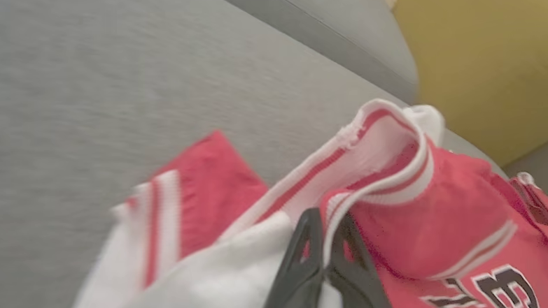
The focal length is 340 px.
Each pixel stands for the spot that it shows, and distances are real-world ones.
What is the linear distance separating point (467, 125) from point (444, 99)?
0.243 feet

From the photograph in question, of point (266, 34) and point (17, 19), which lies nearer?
point (17, 19)

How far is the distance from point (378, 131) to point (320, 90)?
0.186 m

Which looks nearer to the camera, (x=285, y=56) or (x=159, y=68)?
(x=159, y=68)

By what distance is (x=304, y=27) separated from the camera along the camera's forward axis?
522 mm

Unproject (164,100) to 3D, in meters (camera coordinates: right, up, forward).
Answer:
(-0.053, 0.026, 0.180)

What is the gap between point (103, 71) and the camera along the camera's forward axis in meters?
0.170

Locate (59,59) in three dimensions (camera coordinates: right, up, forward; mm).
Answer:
(-90, 40, 161)

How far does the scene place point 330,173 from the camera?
0.389 feet

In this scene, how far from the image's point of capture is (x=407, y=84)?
0.687 m

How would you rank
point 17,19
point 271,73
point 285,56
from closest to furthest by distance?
1. point 17,19
2. point 271,73
3. point 285,56

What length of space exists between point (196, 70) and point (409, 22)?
2.429ft

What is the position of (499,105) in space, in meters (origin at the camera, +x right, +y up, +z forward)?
(0.449, 0.101, 0.636)

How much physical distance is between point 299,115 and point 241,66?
50mm

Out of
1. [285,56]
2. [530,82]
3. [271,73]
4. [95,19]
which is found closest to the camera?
[95,19]

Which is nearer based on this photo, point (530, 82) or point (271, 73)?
point (271, 73)

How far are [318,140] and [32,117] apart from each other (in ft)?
0.505

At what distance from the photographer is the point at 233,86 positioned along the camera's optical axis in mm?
222

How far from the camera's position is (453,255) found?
0.406 feet

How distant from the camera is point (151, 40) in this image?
20.6 cm

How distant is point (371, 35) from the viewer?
0.632m

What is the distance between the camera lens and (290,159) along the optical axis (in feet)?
0.674

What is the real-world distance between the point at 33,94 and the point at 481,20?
2.481ft
